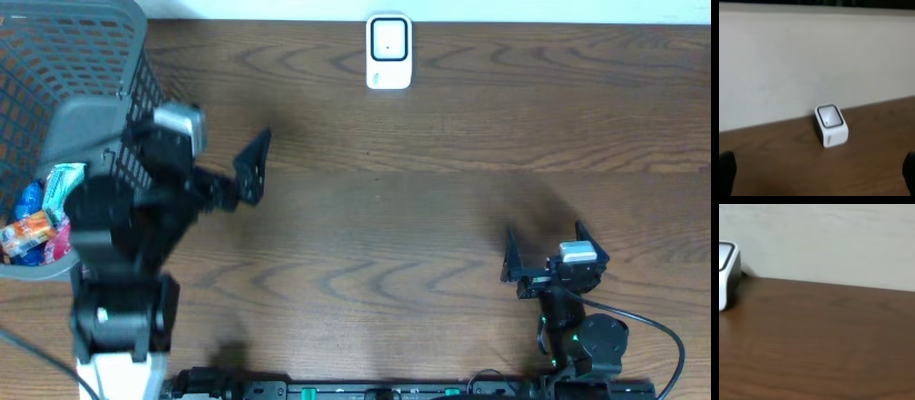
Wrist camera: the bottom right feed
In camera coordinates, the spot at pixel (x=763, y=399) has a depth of 31.9 centimetres.
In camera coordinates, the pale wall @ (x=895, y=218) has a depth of 54.8 centimetres.
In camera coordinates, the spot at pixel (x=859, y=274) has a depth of 60.4 centimetres.
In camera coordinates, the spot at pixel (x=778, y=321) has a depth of 47.3 centimetres.
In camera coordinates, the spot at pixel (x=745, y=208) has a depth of 56.6 centimetres.
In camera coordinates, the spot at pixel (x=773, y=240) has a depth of 58.9 centimetres.
